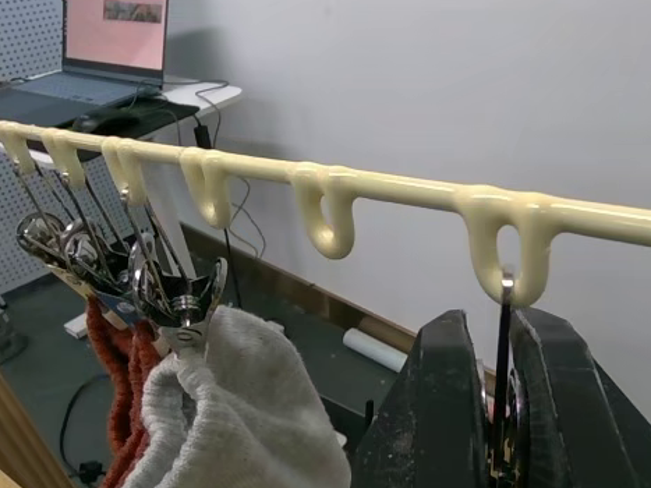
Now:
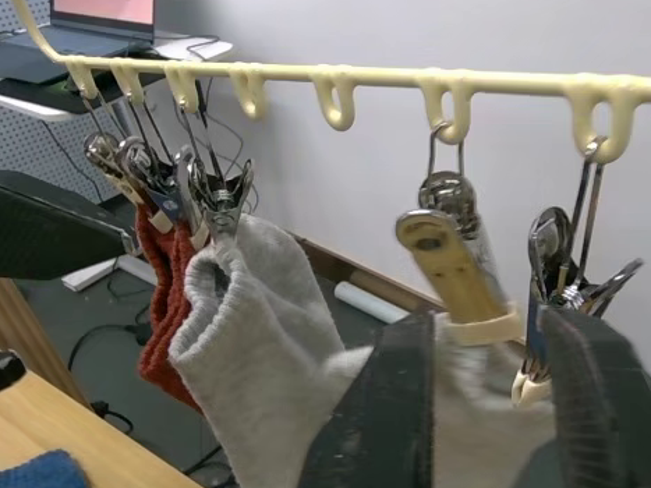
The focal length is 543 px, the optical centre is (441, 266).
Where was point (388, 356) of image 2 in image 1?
on the gripper
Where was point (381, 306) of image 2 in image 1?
[391, 355]
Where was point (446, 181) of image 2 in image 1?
moved
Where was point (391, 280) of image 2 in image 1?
[402, 329]
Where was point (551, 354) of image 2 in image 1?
on the gripper
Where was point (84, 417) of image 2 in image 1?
out of view
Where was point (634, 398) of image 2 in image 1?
on the gripper
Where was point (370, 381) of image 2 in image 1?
on the gripper
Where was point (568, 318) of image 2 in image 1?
on the gripper
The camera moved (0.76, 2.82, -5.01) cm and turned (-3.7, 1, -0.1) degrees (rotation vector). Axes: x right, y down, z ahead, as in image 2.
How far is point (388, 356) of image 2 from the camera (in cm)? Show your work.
Match in image 1: it moves with the camera, so can't triangulate
Depth ≈ 8.0 cm
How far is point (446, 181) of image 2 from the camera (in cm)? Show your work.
Match in image 1: it moved, so can't triangulate
Depth ≈ 16.7 cm
